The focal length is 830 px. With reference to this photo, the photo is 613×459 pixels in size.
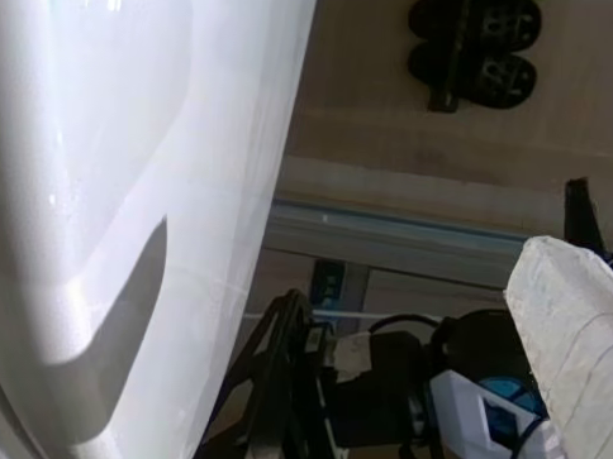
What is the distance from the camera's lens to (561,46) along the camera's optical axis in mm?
1572

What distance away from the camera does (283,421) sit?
1.828 ft

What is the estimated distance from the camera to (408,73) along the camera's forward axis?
1610mm

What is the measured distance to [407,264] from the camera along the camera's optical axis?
126.3 cm

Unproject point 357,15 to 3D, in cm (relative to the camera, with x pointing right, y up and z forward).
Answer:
(8.3, 38.3, 159.9)

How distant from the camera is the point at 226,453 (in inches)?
18.90

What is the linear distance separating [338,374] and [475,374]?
0.095m

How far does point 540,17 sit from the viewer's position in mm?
1547

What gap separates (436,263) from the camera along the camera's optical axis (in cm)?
123.8

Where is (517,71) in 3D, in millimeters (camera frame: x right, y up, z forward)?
(351, 266, 1566)

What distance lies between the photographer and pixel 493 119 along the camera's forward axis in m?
1.606

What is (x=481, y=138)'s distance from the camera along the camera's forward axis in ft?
5.301

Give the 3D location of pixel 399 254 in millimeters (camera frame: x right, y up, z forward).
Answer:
(130, -41, 1265)
